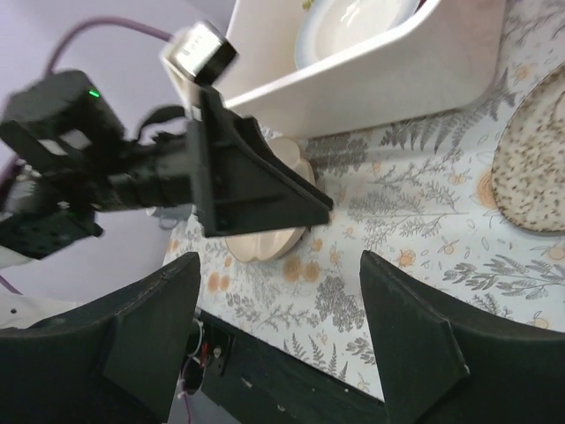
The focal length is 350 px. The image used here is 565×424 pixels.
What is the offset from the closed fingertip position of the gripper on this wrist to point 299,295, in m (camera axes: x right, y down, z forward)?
(0.025, 0.093, 0.341)

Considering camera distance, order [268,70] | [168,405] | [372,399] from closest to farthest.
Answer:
1. [168,405]
2. [372,399]
3. [268,70]

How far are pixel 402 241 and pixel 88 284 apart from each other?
722mm

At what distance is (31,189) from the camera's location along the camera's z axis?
28.4 cm

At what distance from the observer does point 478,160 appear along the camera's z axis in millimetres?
356

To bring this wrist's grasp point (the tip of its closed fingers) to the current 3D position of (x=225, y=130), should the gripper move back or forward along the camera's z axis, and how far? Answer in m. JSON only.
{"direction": "forward", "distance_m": 0.083}

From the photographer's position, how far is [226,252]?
0.662 m

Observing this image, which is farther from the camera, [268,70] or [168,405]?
[268,70]

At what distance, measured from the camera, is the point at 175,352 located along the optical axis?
4.51 inches

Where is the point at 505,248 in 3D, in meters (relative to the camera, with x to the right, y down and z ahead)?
(0.204, 0.030, 0.315)

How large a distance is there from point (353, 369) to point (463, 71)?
1.077 ft

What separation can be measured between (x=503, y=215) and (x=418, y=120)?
163mm

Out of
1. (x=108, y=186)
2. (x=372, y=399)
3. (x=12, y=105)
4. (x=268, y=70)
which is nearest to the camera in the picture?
(x=12, y=105)

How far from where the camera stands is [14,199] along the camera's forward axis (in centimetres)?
28.2

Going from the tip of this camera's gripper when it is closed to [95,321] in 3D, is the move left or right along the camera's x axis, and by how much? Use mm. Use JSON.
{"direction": "left", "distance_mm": 40}

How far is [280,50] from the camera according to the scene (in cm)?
55.3

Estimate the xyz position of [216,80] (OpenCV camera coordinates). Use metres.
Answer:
(-0.054, -0.111, 0.284)

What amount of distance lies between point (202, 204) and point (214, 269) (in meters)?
0.468

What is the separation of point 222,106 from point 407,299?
187 mm

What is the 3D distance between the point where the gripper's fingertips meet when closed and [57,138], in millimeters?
188

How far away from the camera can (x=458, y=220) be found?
0.354m

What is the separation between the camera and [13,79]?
0.692 m

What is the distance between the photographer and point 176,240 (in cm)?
84.5

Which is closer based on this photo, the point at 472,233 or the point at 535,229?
the point at 535,229

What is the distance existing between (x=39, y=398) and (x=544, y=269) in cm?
35.0

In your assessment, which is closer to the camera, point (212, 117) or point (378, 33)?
point (212, 117)

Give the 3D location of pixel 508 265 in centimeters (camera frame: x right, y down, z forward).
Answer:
(20.4, 4.5, 31.0)
